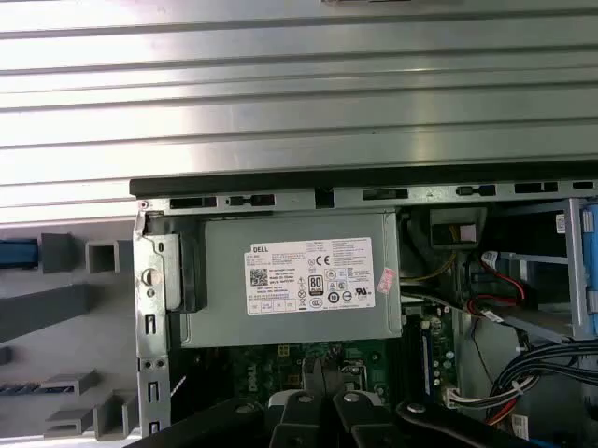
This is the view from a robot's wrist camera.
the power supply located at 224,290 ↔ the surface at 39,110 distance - 317 millimeters.
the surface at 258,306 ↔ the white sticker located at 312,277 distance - 37 millimeters.
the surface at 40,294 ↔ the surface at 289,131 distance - 269 millimeters.
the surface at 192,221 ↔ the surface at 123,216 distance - 199 millimeters.
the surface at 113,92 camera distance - 381 millimeters.
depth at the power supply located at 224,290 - 221 millimeters.
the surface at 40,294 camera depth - 305 millimeters.
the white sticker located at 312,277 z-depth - 223 millimeters.
